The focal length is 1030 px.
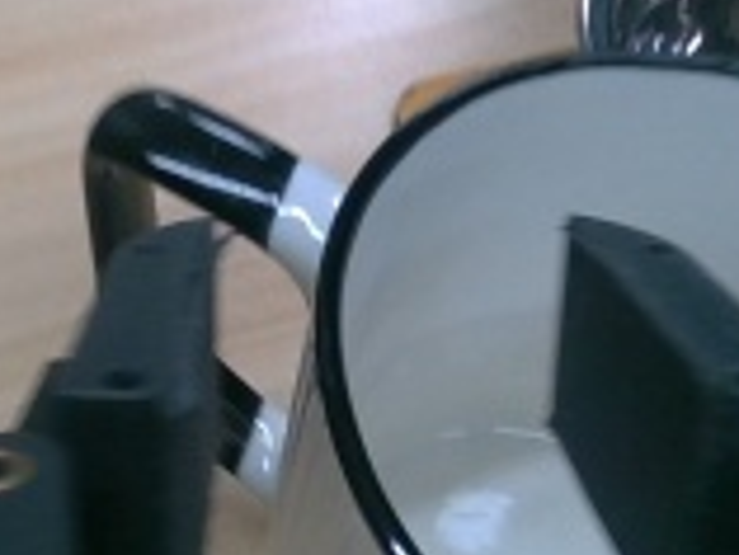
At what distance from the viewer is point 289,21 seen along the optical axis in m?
0.27

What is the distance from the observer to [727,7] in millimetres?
246

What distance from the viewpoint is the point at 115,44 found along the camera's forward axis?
25.0 centimetres

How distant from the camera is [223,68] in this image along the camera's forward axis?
252 mm

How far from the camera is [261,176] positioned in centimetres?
11.4

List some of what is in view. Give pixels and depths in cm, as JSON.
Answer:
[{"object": "handle", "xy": [195, 152], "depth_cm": 11.7}]

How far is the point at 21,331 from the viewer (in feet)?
0.65

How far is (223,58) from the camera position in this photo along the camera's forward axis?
0.25 metres
